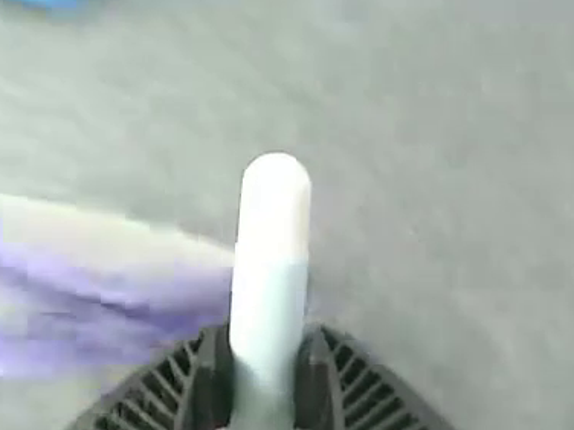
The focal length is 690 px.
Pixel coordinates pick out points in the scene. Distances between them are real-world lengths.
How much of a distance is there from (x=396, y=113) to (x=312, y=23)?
102 millimetres

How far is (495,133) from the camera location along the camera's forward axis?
362mm

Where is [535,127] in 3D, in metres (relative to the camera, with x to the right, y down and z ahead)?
(0.130, -0.046, 0.358)

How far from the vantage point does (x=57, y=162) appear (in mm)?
428

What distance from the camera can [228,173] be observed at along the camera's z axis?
0.390 m

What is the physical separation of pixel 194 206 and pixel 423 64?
158 millimetres

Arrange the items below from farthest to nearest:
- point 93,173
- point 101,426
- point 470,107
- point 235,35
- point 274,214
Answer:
point 235,35
point 93,173
point 470,107
point 274,214
point 101,426

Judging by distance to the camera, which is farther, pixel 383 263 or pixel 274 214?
pixel 383 263

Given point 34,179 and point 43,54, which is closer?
point 34,179

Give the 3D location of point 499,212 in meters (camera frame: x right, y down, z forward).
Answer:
(0.104, -0.001, 0.333)

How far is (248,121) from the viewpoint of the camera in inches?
16.17

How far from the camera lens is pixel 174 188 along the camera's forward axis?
392mm

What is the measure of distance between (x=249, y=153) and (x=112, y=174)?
0.275 feet

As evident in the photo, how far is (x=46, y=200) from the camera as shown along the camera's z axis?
411mm

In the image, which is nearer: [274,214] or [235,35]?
[274,214]

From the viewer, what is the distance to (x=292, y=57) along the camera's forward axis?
43.4 cm

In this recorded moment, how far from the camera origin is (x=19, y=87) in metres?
0.481

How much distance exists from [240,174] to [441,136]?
11.3 centimetres

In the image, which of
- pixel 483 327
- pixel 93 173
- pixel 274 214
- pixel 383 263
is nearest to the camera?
pixel 274 214

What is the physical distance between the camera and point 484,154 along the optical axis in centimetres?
35.6

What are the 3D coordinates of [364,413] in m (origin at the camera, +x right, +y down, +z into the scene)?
(0.012, 0.031, 0.106)

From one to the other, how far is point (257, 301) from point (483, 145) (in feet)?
0.861

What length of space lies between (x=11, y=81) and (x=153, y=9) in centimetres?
11.0
